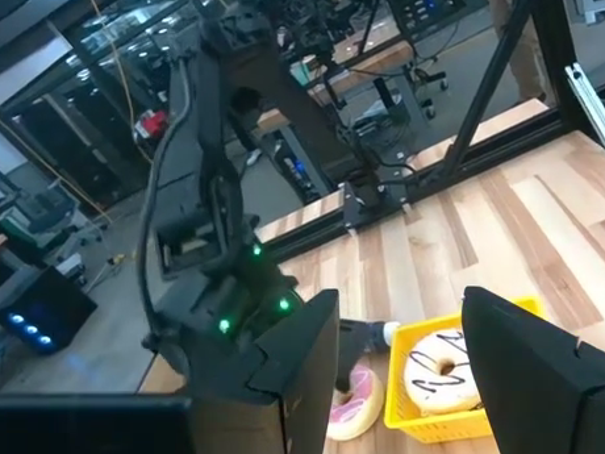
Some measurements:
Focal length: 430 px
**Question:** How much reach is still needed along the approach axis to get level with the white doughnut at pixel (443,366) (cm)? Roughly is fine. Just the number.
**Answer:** 23

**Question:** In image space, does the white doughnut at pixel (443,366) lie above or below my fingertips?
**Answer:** below

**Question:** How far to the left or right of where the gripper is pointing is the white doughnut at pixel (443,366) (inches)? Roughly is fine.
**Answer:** right: 2

